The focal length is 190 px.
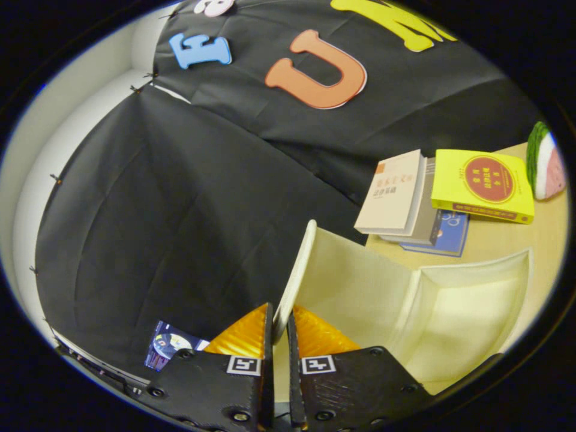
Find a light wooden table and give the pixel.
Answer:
(500,237)

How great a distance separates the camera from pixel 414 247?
0.40m

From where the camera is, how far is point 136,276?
58.4 centimetres

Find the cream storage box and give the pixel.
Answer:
[458,312]

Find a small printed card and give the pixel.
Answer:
(168, 348)

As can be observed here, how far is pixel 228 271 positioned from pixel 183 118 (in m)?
0.83

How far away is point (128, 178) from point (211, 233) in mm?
486

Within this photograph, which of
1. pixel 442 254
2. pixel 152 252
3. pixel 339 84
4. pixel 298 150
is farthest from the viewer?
pixel 298 150

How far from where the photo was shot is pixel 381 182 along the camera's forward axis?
519 millimetres

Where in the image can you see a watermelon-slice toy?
(545, 162)

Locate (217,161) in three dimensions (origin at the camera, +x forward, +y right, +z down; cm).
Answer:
(74.4, -29.4, -26.3)

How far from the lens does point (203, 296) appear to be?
2.286ft

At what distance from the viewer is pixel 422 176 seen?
0.40m

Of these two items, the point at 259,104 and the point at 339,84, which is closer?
the point at 339,84

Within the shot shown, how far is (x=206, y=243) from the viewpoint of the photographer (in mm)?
725

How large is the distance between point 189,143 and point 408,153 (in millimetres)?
838

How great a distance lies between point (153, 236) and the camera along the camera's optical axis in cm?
64.6

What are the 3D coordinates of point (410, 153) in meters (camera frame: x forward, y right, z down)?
(0.461, 0.363, -0.214)

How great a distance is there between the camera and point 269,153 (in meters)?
0.81

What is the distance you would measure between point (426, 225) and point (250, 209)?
63.6cm

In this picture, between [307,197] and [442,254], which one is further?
[307,197]
